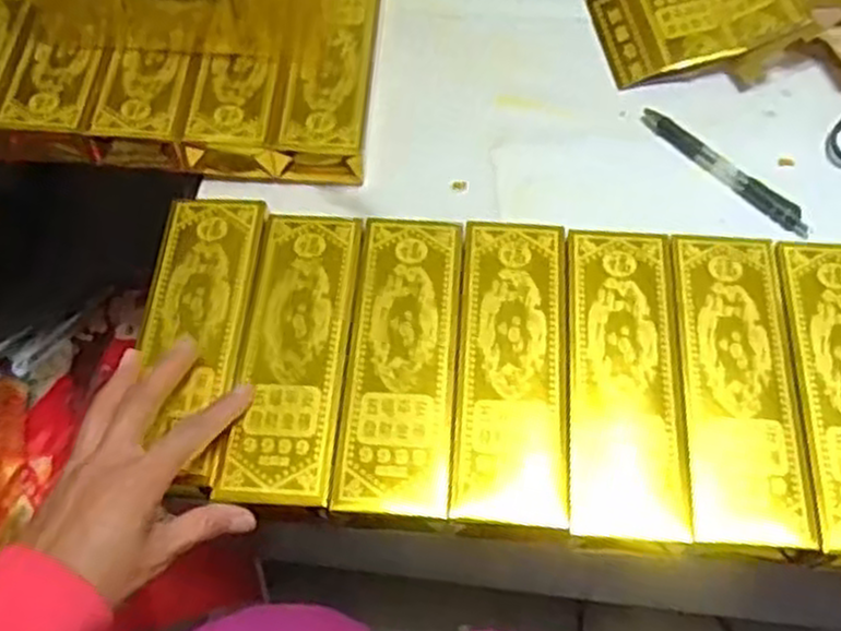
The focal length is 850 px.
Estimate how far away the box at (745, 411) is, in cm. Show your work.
Edge pixels: (732, 238), (757, 545)
True size parallel to the image plane ≈ 18.5 cm
Size in the image = √((757 - 732)² + (545 - 238)²) = 308 px
Distance from the camera = focal length · true size / size in the image = 850 · 18.5 / 308 = 51.1 cm
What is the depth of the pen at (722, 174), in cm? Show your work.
Edge pixels: (643, 111), (808, 229)
True size parallel to the image plane ≈ 14.7 cm
Size in the image = √((808 - 643)² + (229 - 111)²) = 203 px
Distance from the camera = focal length · true size / size in the image = 850 · 14.7 / 203 = 61.6 cm
